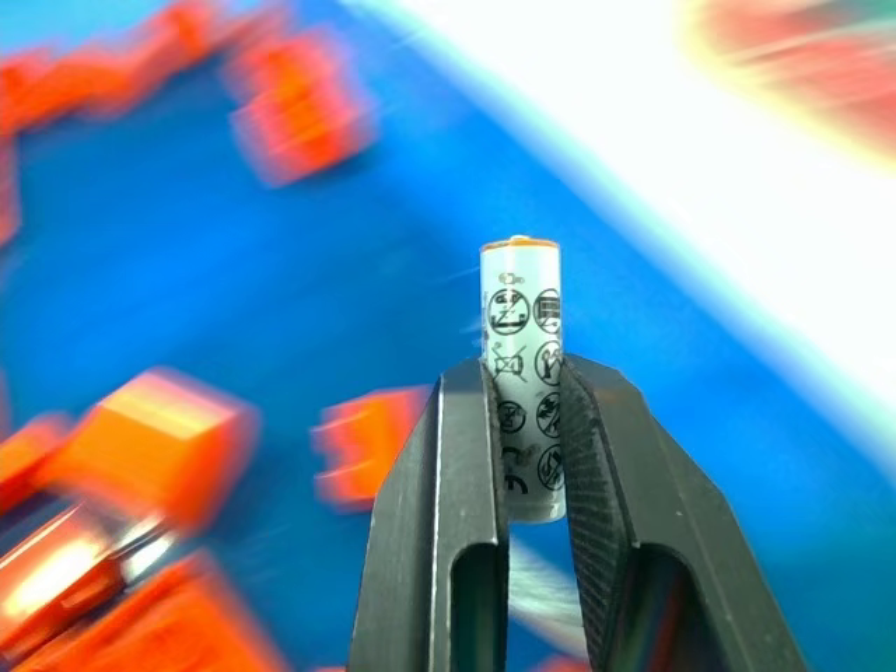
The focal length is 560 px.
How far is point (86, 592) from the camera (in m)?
0.133
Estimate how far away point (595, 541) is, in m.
0.068
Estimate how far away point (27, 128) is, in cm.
23.7
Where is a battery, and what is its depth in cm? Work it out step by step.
Location: (521, 266)
Edges: (519, 237), (529, 521)
Size in pixels = √((529 - 519)² + (521 - 237)²) = 284 px
Physical size ≈ 4.8 cm
Depth = focal length × physical size / size in pixels = 560 × 4.8 / 284 = 9.5 cm
